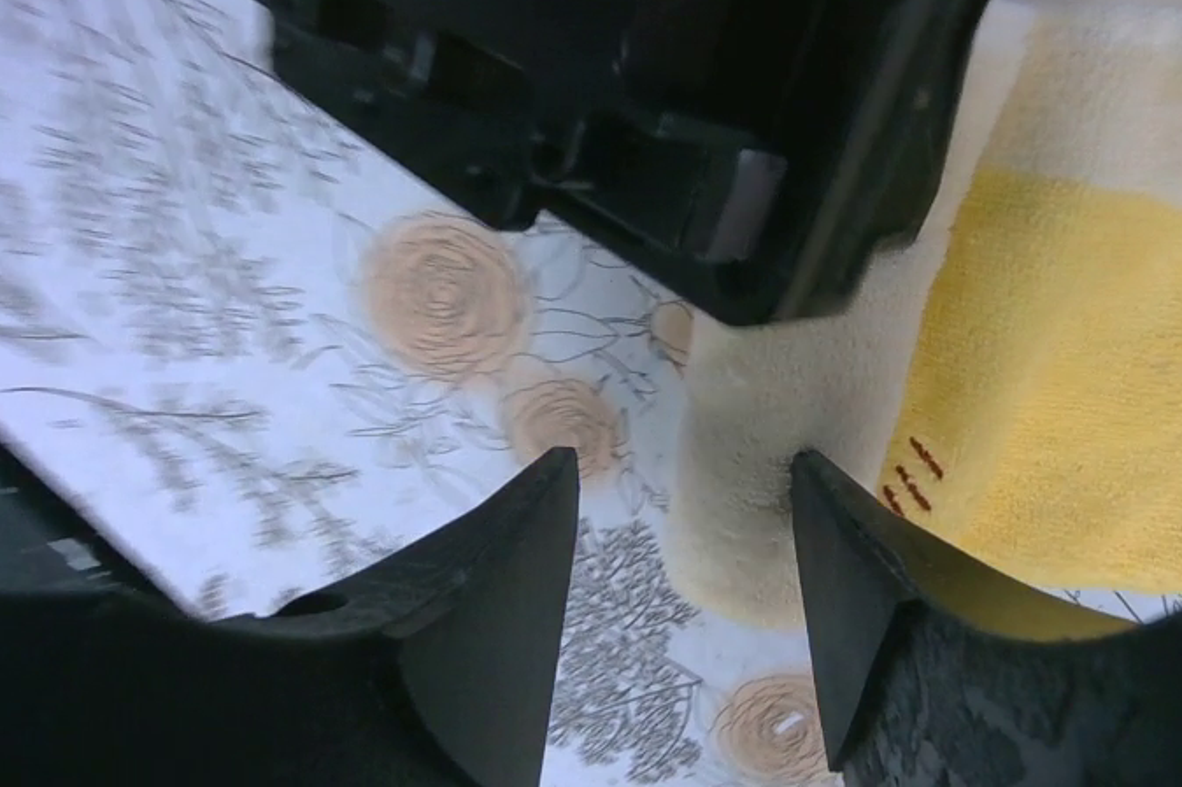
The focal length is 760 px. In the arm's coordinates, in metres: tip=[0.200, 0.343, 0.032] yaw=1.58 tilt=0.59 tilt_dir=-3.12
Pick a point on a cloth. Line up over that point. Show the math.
Cloth: at (1168, 330)
Going straight down, the gripper lands at: (685, 417)
Error right in the image ≈ 0.102 m
Error up in the image ≈ 0.022 m
Image right, in the arm's axes = (cos(yaw), sin(yaw)) = (cos(1.58), sin(1.58)) = (-0.009, 1.000)
Image up, in the arm's axes = (-sin(yaw), cos(yaw)) = (-1.000, -0.009)
Move = error right · image right + error up · image up = 0.102 · (-0.009, 1.000) + 0.022 · (-1.000, -0.009) = (-0.023, 0.102) m
New position = tip + move = (0.200, 0.343) + (-0.023, 0.102) = (0.177, 0.445) m
Distance to move = √((-0.023)² + 0.102²) = 0.105 m
Already lined up (within 0.02 m)? 0.105 ≥ 0.02, so no
